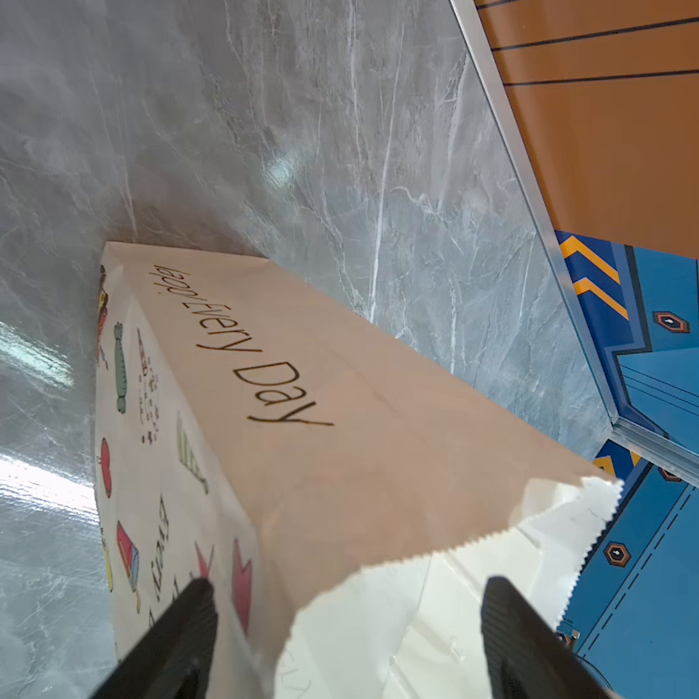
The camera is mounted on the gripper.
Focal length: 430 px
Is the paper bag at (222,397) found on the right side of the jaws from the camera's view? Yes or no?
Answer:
No.
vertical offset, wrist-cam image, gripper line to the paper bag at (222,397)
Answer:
Up by 0.7 inches.
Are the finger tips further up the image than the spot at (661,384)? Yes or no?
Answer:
No.
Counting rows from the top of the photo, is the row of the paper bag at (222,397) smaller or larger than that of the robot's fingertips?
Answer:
Smaller.
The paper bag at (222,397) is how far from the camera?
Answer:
5.2 inches.
